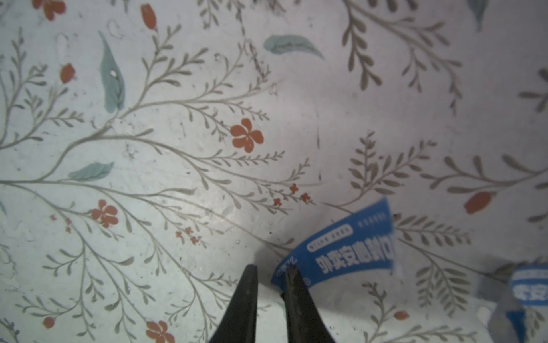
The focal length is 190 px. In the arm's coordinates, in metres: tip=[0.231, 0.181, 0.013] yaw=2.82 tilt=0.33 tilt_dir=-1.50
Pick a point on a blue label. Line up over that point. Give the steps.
Blue label: pixel (352, 245)
Where the gripper would land: (273, 272)
Gap right in the image ≈ 0.038 m
Gap up in the image ≈ 0.017 m
Image right, in the arm's axes = (cos(yaw), sin(yaw)) = (cos(2.82), sin(2.82)) = (-0.949, 0.316)
Image up, in the arm's axes = (-sin(yaw), cos(yaw)) = (-0.316, -0.949)
Move = gap right × image right + gap up × image up = 0.038 × (-0.949, 0.316) + 0.017 × (-0.316, -0.949) = (-0.041, -0.004) m
Target = tip + move = (0.231, 0.181) + (-0.041, -0.004) = (0.190, 0.177) m
Length of the move = √((-0.041)² + (-0.004)²) = 0.041 m
Lined up before moving (within 0.02 m)? 0.041 ≥ 0.02, so no
